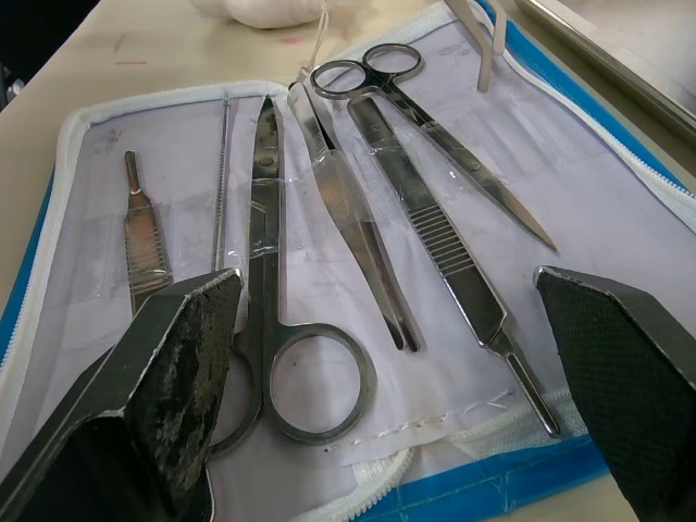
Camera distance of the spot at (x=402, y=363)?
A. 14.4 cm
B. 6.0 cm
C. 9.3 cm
C
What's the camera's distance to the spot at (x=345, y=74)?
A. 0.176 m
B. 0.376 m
A
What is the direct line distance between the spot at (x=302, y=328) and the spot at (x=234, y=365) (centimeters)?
1.7 cm
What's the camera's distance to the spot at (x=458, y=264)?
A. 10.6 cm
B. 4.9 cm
A
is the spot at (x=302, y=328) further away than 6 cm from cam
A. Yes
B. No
A
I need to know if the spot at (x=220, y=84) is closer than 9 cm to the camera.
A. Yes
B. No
B
